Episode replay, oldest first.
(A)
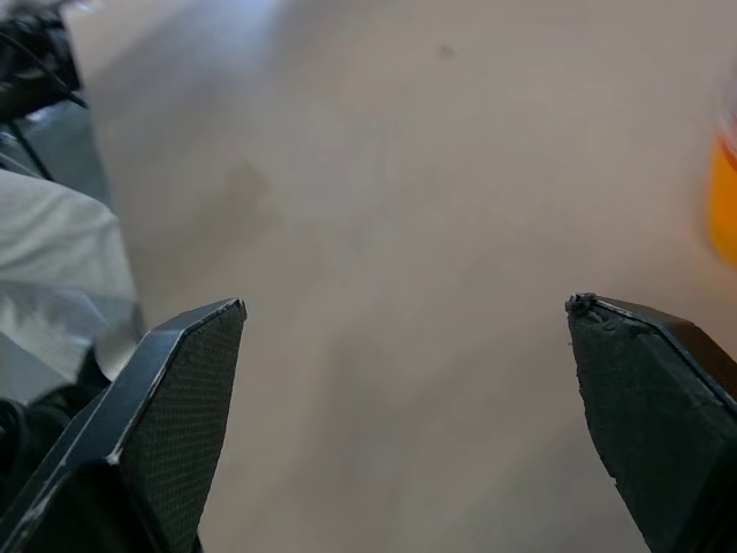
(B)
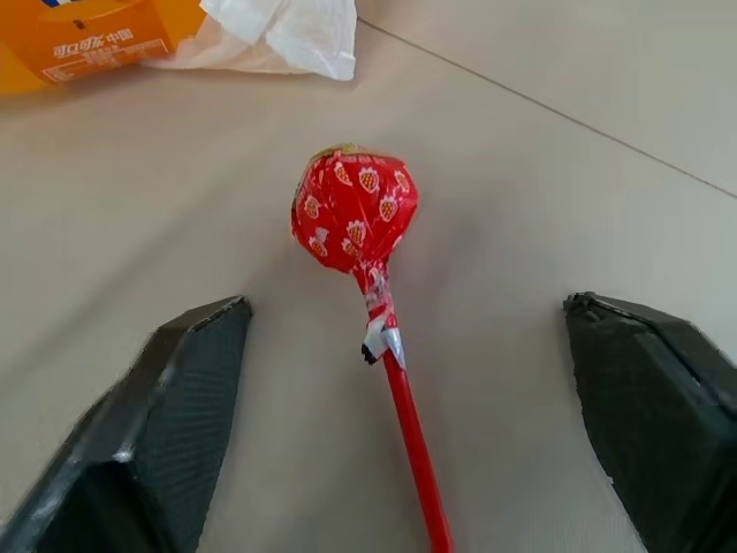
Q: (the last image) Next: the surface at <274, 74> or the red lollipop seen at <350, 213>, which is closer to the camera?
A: the red lollipop seen at <350, 213>
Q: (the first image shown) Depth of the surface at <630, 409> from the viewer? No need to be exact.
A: 7 cm
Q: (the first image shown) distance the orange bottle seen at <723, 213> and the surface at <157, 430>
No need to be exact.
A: 13 cm
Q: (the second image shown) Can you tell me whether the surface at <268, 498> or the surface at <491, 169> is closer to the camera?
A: the surface at <268, 498>
